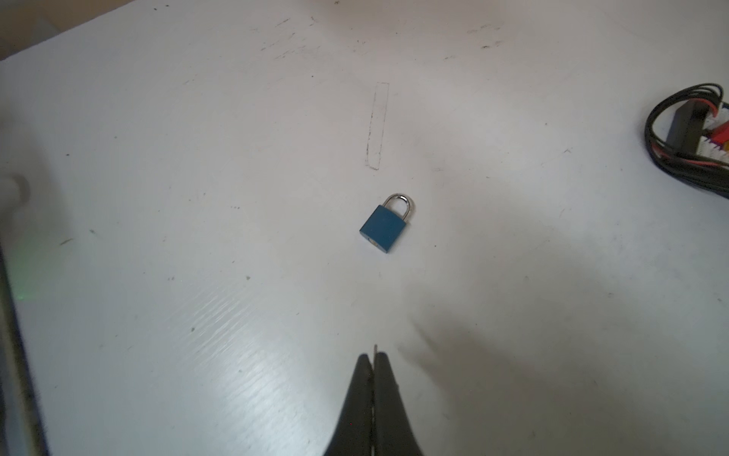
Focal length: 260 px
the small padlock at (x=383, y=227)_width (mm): 24
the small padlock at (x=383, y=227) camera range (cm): 18.1
